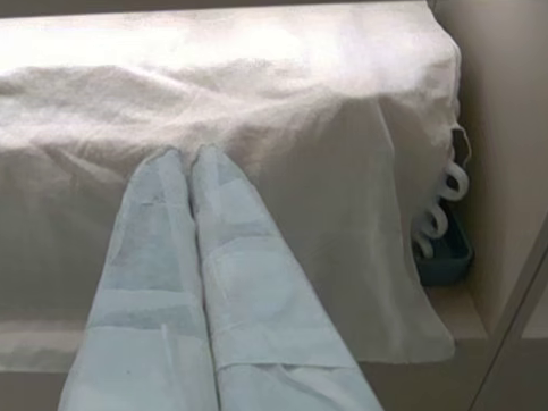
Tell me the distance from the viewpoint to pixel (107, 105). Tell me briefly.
Maybe 77.5 cm.
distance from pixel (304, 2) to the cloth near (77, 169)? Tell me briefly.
About 32.5 cm.
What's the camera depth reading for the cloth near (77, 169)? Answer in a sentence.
It's about 74.8 cm away.
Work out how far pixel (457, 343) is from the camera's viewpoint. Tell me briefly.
Close to 85.1 cm.
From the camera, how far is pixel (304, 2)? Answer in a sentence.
It's roughly 53.7 cm from the lens.
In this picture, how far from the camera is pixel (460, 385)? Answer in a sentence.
I'd say 90.9 cm.
